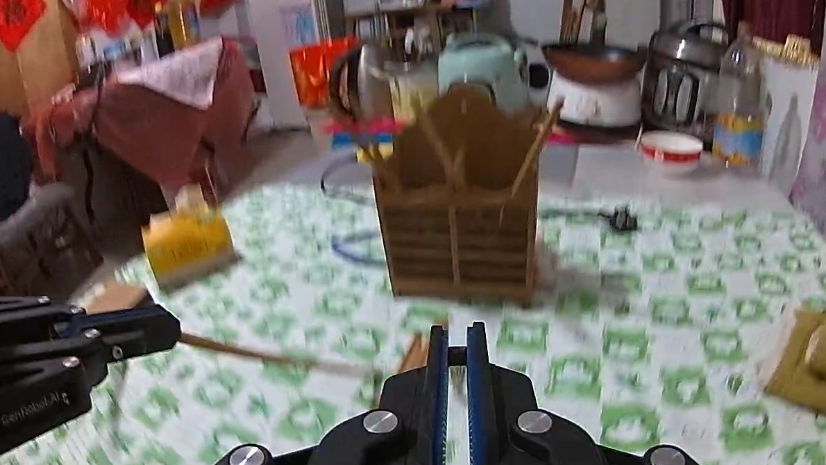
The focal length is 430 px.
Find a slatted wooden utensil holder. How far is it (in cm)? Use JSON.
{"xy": [456, 190], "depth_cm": 36.5}
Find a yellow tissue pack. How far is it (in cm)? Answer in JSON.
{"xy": [186, 244], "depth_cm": 44.9}
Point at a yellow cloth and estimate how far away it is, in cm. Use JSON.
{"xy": [791, 381], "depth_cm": 24.4}
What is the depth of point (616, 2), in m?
1.92
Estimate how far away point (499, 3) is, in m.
2.23
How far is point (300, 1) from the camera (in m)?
2.15
